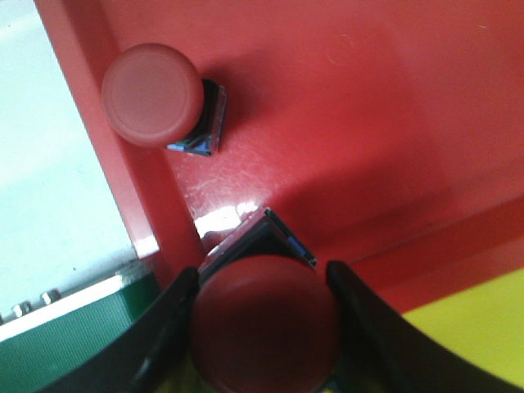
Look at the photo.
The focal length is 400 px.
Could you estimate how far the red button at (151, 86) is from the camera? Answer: 14.7 cm.
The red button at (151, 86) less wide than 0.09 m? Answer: Yes.
